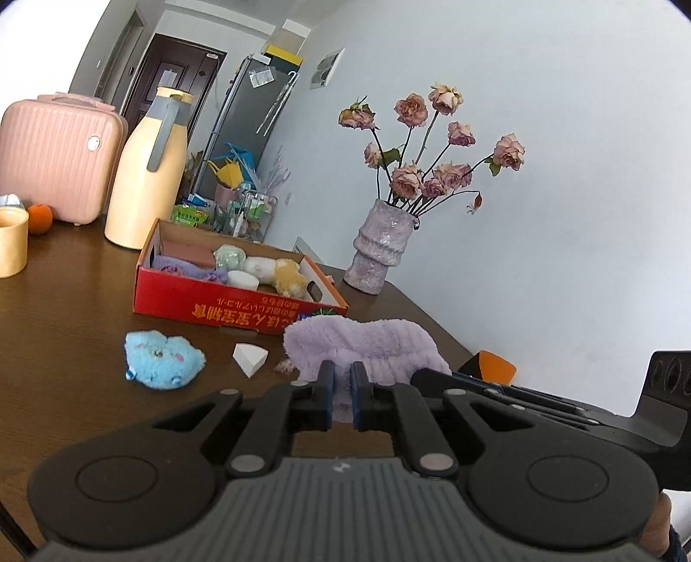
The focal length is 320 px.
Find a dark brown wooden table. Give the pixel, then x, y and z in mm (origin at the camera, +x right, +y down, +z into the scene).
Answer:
(78, 285), at (-385, -6, 351)

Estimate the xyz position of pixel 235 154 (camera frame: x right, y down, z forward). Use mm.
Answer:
(-954, -1187, 2562)

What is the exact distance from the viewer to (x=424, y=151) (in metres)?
1.043

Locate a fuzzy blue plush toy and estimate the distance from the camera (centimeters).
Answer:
[162, 361], 28.0 centimeters

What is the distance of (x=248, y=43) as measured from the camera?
136.83 inches

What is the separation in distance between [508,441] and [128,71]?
4.878m

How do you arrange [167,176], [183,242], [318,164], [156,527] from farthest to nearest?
[318,164]
[183,242]
[167,176]
[156,527]

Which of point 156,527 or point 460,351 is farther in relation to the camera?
point 460,351

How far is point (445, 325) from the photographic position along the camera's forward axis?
879mm

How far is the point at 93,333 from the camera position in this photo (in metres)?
0.299

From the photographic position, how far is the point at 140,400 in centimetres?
26.3

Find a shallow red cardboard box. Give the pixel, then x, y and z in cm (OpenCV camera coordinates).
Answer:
(207, 303), at (-18.5, 1.8, 41.2)

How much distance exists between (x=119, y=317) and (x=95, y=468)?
390 millimetres

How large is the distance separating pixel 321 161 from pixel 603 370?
172.5 cm

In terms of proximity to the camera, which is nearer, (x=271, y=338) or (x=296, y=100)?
(x=271, y=338)

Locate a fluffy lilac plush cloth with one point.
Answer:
(367,342)

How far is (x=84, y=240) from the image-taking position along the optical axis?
456mm

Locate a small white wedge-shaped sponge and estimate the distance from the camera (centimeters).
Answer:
[249, 357], 38.3 centimeters

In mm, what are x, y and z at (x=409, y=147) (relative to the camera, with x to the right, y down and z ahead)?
(251, -542, 1132)

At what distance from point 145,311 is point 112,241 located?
250 mm

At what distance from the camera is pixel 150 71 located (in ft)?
10.289

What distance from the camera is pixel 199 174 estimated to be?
2.811 meters
